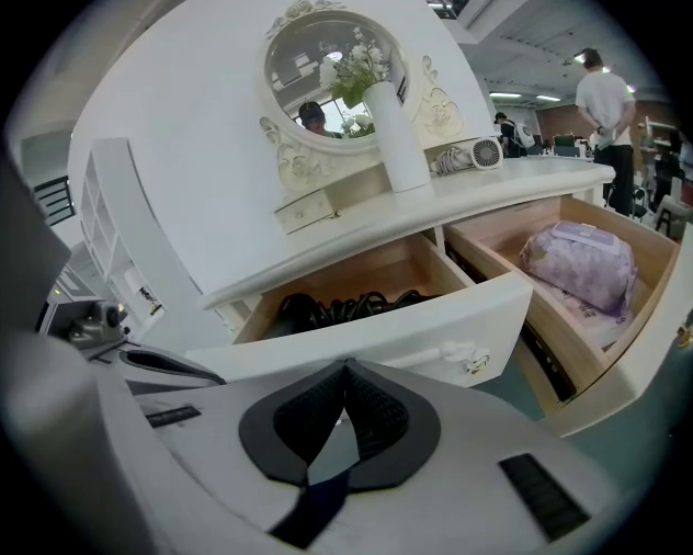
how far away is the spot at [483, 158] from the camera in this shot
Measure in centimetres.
The spot at [483, 158] lies at roughly 24.2 centimetres from the camera.
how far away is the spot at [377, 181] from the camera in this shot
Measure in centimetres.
The spot at [377, 181] lies at roughly 48.7 centimetres from the camera.
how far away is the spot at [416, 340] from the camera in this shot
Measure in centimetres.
The spot at [416, 340] lies at roughly 10.5 centimetres from the camera.
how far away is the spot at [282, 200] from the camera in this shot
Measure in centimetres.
The spot at [282, 200] lies at roughly 55.0 centimetres from the camera.
